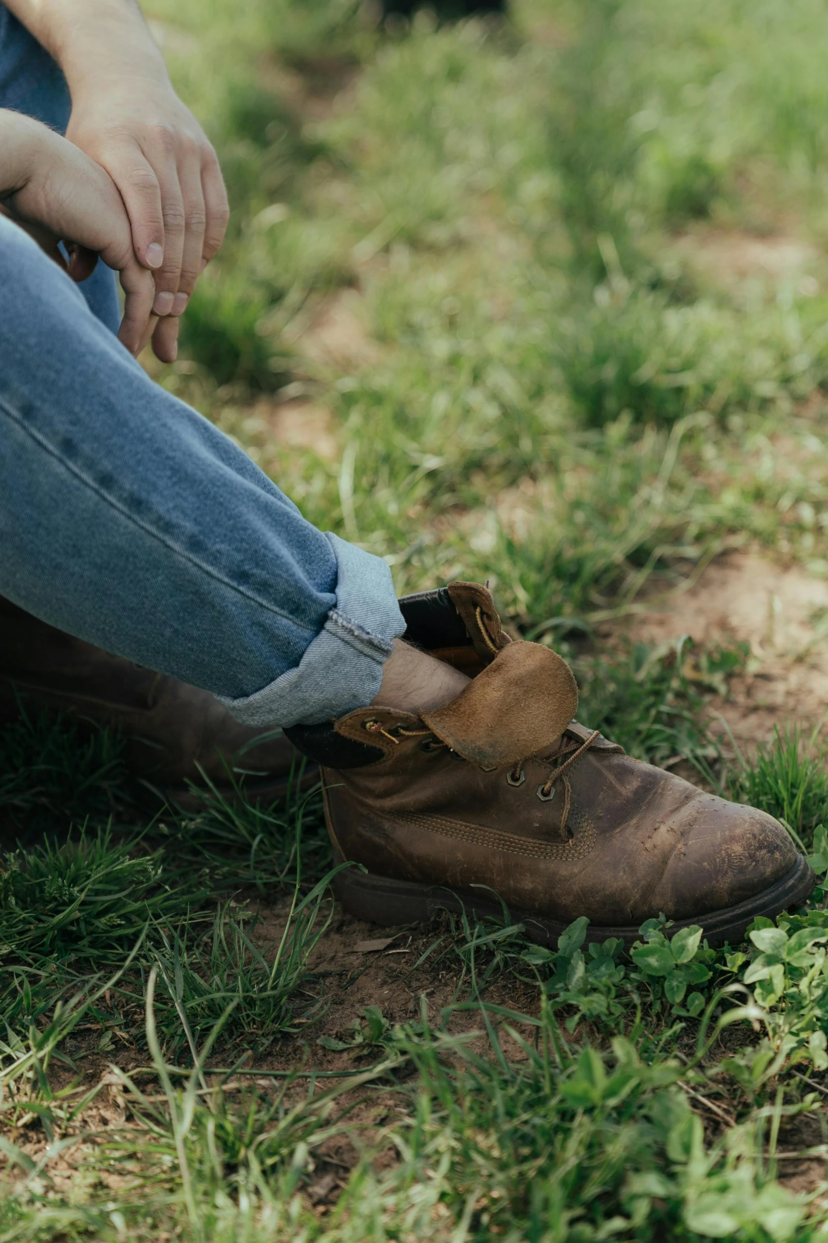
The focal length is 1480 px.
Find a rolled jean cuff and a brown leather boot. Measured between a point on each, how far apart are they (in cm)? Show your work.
Rolled jean cuff: at (335, 650), depth ≈ 83.4 cm
Brown leather boot: at (533, 803), depth ≈ 90.9 cm
Offset in the image plane ≈ 15.1 cm
Depth offset = 90.9 - 83.4 = 7.5 cm
Distance = √(offset in the image plane² + depth offset²) = √(15.1² + 7.5²) = 16.9 cm
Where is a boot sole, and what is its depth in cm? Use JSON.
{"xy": [545, 930], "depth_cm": 91.0}
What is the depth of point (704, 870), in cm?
88.2
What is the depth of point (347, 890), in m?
0.954
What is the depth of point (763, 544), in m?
1.252
